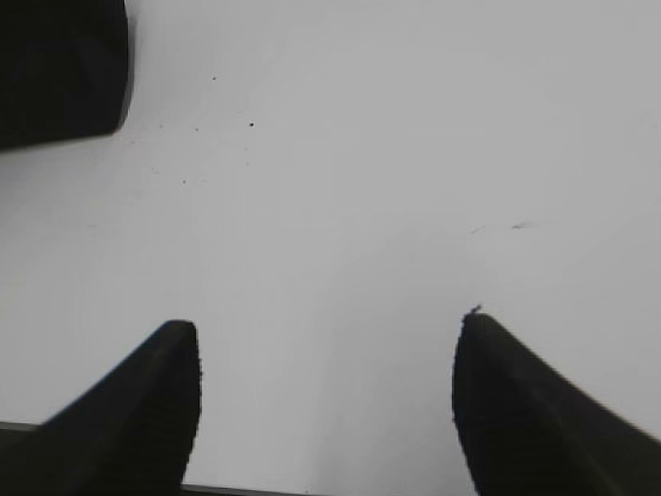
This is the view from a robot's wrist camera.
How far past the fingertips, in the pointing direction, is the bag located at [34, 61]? About 32.4 cm along the axis.
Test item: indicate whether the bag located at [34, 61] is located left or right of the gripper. Left.
